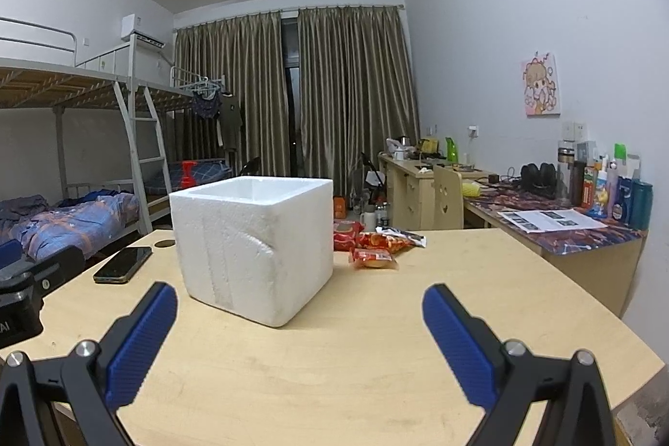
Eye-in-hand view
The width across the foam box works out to 232 mm.
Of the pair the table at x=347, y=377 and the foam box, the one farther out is the foam box.
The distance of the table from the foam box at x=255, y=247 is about 170 mm.
